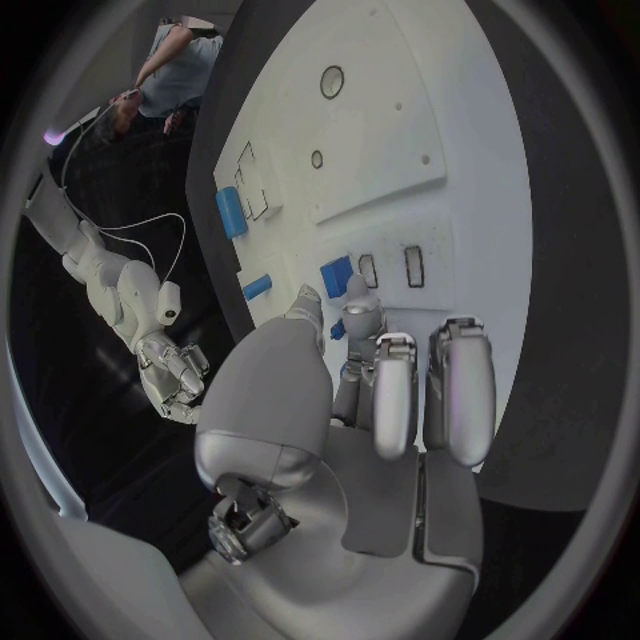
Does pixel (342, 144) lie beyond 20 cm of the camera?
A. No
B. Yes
A.
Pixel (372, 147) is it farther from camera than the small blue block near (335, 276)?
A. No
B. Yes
A.
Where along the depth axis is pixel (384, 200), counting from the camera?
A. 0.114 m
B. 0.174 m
A.
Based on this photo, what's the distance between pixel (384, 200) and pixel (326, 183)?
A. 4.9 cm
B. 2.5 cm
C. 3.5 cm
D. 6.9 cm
A.
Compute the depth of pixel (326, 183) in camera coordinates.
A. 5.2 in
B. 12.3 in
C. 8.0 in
A.
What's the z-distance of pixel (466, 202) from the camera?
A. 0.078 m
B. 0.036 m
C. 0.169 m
A.
